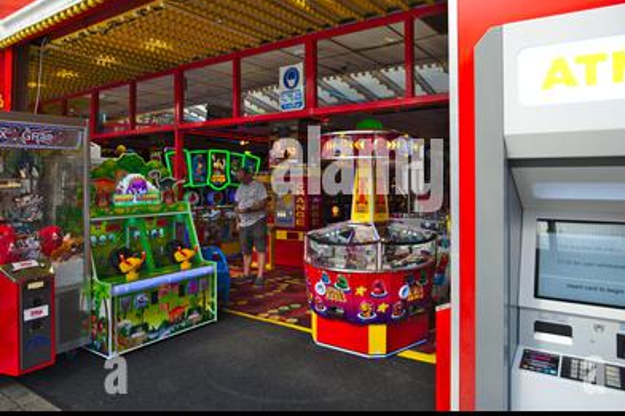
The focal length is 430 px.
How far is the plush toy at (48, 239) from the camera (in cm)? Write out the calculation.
Edge pixels: (49, 225), (49, 257)
Real size ≈ 26.3 cm
Size in pixels = 257 − 225 = 32 px
Depth = focal length × real size ÷ size in pixels = 430 × 26.3 ÷ 32 = 353.4 cm
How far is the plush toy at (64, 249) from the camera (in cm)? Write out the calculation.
Edge pixels: (53, 251), (82, 251)
Real size ≈ 24.8 cm
Size in pixels = 82 − 53 = 29 px
Depth = focal length × real size ÷ size in pixels = 430 × 24.8 ÷ 29 = 367.7 cm
